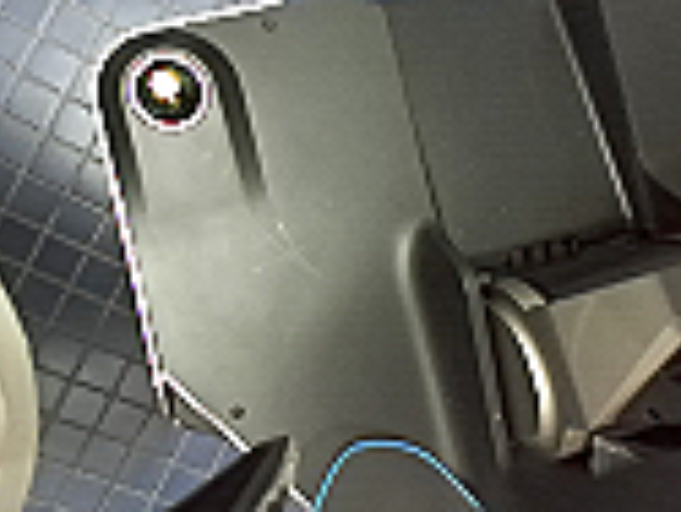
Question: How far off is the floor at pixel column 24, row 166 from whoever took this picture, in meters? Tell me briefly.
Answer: Measured from the camera, the floor at pixel column 24, row 166 is 0.562 m away.

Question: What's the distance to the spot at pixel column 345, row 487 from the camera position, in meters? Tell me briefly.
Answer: Looking through the camera, the spot at pixel column 345, row 487 is about 0.349 m away.

